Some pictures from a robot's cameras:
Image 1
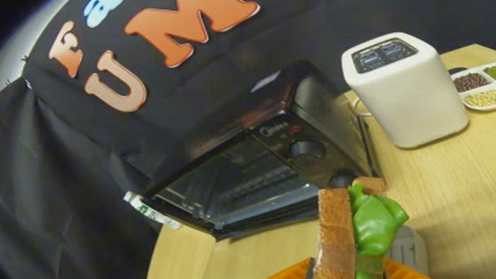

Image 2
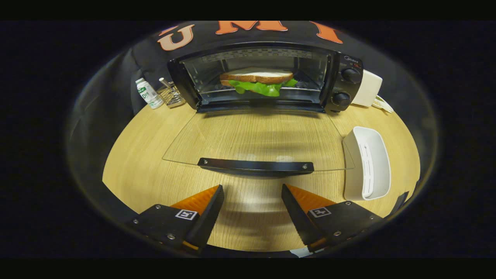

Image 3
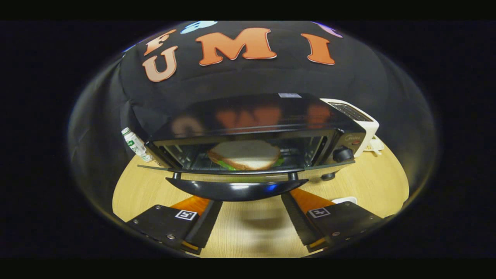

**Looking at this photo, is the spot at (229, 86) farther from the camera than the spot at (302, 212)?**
yep

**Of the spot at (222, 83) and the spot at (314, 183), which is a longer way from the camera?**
the spot at (222, 83)

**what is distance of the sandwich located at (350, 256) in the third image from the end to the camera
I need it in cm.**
9.5 cm

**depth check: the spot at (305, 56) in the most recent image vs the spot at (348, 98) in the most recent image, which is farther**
the spot at (348, 98) in the most recent image

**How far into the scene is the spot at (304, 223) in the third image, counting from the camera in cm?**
6.9 cm

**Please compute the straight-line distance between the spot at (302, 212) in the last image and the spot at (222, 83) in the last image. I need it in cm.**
71.0 cm

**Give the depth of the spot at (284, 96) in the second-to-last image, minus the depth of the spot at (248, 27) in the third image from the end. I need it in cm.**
-46.0 cm

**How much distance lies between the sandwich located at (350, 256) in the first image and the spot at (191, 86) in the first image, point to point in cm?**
89.3 cm

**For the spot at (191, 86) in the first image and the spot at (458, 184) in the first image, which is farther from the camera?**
the spot at (191, 86) in the first image

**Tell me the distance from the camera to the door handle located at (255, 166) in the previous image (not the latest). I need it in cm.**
18.2 cm

